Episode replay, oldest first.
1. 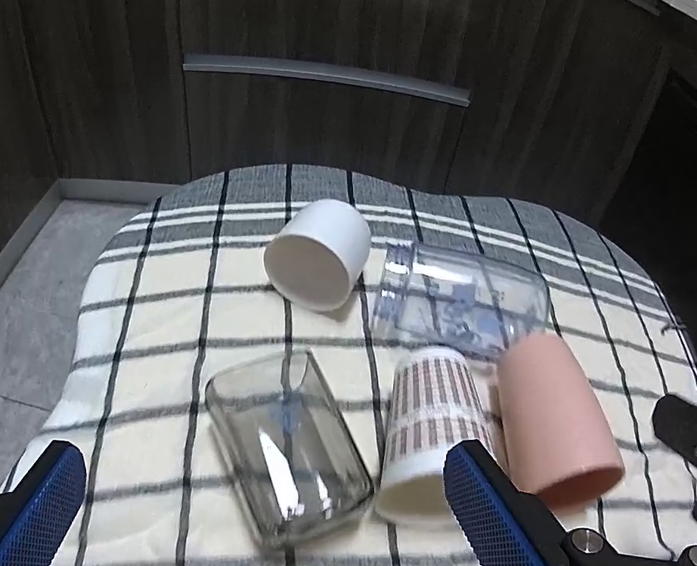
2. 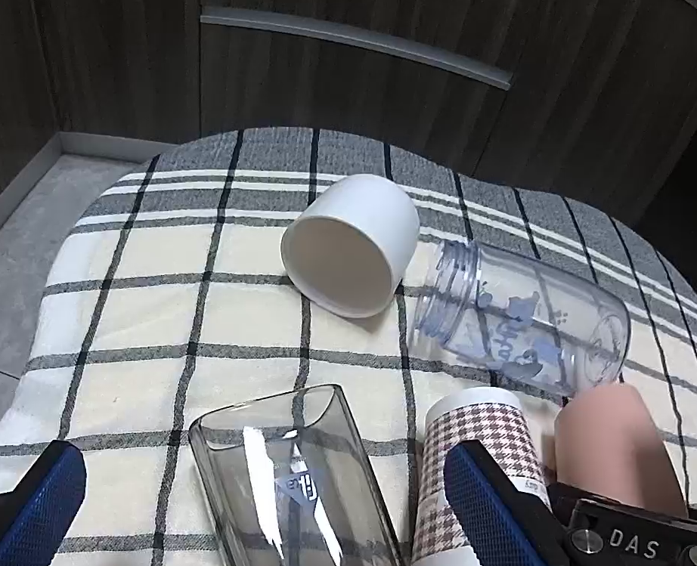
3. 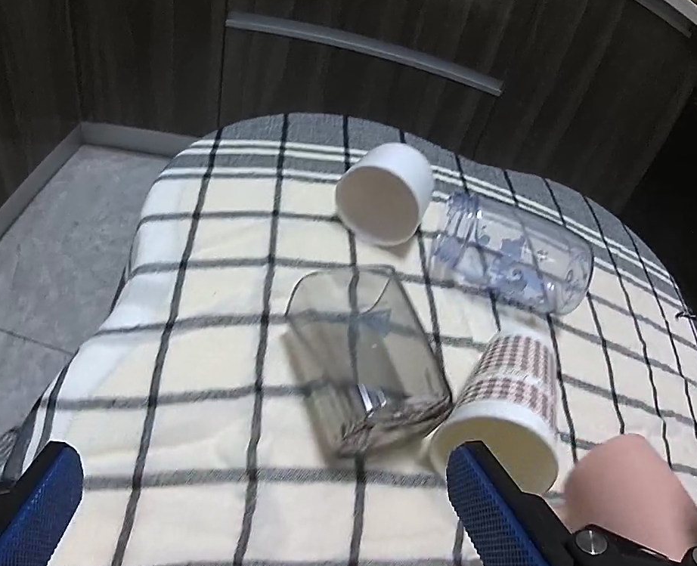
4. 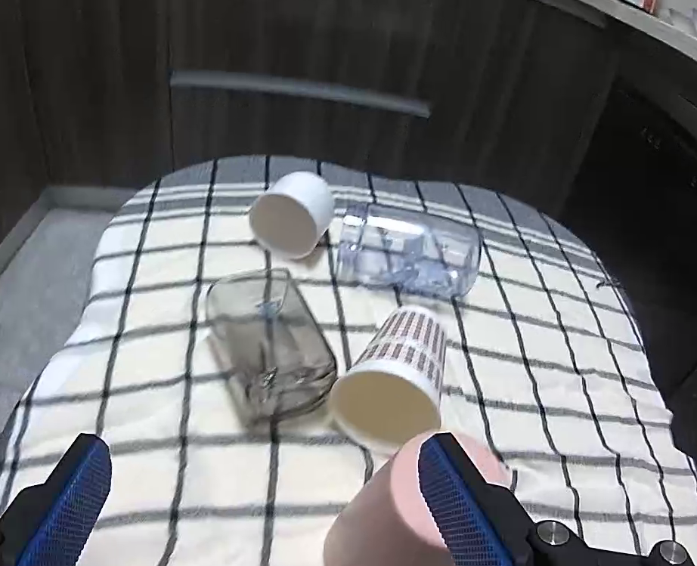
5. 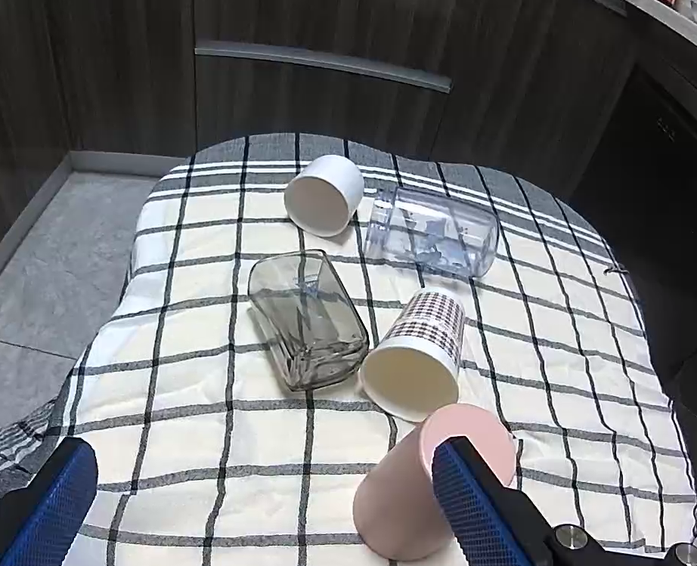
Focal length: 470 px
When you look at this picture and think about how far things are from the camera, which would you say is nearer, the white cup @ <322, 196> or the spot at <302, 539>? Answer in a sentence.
Of the white cup @ <322, 196> and the spot at <302, 539>, the lower depth value goes to the spot at <302, 539>.
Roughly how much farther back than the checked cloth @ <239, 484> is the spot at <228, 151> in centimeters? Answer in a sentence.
The offset in depth of the spot at <228, 151> relative to the checked cloth @ <239, 484> is 25.9 cm.
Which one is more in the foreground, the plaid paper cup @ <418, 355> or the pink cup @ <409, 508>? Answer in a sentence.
Between the plaid paper cup @ <418, 355> and the pink cup @ <409, 508>, the one closer to the camera is the pink cup.
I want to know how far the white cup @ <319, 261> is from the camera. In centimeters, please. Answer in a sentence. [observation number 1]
Relative to the camera, the white cup @ <319, 261> sits at a depth of 31.9 cm.
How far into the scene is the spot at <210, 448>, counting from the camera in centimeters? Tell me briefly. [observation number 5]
The spot at <210, 448> is at a depth of 29.5 cm.
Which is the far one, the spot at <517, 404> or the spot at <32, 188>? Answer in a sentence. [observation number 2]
Between the spot at <517, 404> and the spot at <32, 188>, the object deeper in the scene is the spot at <32, 188>.
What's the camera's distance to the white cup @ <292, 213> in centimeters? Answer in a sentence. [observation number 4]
The distance between the lens and the white cup @ <292, 213> is 39.9 cm.
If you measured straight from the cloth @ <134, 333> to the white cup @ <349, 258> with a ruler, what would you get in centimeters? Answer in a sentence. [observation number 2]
Between the cloth @ <134, 333> and the white cup @ <349, 258>, the distance is 12.5 cm.
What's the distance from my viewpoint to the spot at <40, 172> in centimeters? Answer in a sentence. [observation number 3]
Looking through the camera, the spot at <40, 172> is about 91.2 cm away.
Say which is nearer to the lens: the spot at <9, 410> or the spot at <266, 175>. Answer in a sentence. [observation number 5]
From the camera's viewpoint, the closer of the spot at <9, 410> and the spot at <266, 175> is the spot at <266, 175>.
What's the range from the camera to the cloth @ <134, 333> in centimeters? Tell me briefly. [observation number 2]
The camera is separated from the cloth @ <134, 333> by 23.4 cm.
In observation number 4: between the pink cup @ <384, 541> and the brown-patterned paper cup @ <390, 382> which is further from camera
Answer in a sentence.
Looking at the pink cup @ <384, 541> and the brown-patterned paper cup @ <390, 382>, the one further back is the brown-patterned paper cup.
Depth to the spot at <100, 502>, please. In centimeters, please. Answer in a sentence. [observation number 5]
The spot at <100, 502> appears at a camera distance of 24.5 cm.
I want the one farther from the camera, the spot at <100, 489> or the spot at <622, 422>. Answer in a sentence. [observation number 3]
Of the spot at <100, 489> and the spot at <622, 422>, the one sitting further away is the spot at <622, 422>.
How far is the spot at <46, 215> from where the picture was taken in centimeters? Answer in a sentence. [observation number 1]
The spot at <46, 215> has a depth from the camera of 102.8 cm.
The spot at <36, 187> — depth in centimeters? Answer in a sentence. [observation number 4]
From the lens, the spot at <36, 187> is about 102.7 cm away.
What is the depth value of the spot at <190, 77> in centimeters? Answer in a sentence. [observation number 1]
Along the camera's viewing axis, the spot at <190, 77> is 86.7 cm out.
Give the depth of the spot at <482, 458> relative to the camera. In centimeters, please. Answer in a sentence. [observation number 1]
The range from the camera to the spot at <482, 458> is 10.2 cm.
